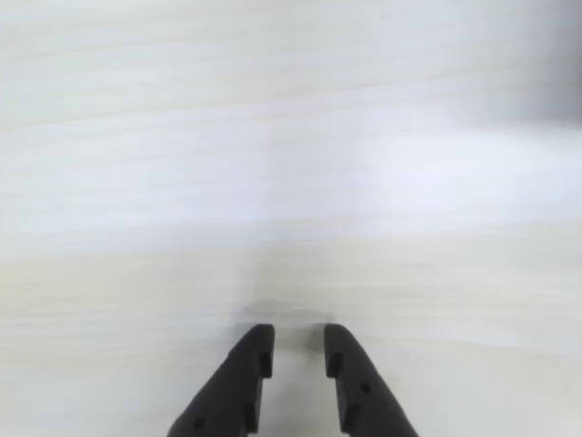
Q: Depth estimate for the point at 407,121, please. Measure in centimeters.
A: approximately 13cm
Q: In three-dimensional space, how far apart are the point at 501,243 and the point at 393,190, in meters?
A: approximately 0.04m
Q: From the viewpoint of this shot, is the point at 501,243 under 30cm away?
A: yes
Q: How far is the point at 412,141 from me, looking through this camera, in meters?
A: approximately 0.13m
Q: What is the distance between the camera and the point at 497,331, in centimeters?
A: approximately 13cm
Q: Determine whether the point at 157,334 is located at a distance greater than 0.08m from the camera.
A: yes
